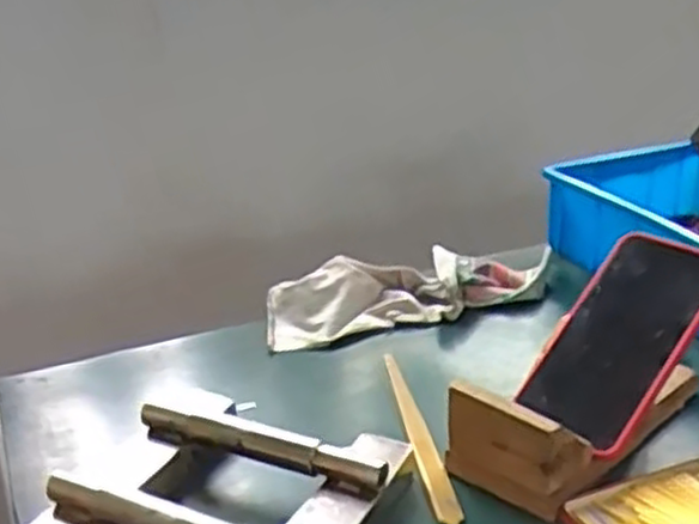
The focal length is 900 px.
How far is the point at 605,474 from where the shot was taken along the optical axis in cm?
58.3

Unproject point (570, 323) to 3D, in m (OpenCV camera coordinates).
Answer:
(0.154, 0.043, 0.634)

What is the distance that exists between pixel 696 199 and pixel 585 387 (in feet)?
1.513

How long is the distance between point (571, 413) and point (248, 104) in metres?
0.855

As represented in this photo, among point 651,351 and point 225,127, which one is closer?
point 651,351

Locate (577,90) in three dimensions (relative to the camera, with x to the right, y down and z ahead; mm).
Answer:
(336, -252, 1369)

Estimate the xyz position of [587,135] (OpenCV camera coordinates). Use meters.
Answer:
(0.360, -0.190, 1.401)

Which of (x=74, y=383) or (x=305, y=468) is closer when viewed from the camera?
(x=305, y=468)

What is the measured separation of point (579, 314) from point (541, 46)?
0.806m

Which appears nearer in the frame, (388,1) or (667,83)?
(388,1)

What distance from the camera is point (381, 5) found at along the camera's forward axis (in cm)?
128.8

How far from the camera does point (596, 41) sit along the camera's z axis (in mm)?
1388

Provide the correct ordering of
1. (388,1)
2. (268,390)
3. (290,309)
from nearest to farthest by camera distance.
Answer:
(268,390), (290,309), (388,1)

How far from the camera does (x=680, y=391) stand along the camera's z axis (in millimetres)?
659

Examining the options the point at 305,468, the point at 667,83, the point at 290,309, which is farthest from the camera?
the point at 667,83

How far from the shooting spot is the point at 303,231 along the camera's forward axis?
138.9 centimetres

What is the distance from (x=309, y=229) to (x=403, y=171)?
0.167 m

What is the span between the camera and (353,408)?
0.681 meters

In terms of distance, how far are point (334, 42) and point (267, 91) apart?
0.117 metres

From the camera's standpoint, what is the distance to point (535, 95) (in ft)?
4.434

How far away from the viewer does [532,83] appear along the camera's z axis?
135.0 cm

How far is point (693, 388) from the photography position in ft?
2.187

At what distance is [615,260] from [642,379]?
99 millimetres
